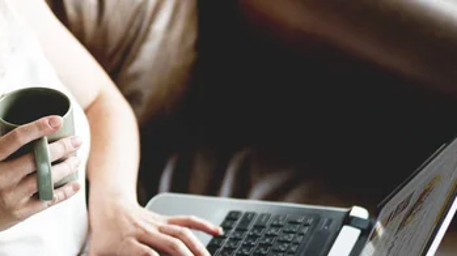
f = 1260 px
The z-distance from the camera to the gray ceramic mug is 120 centimeters.
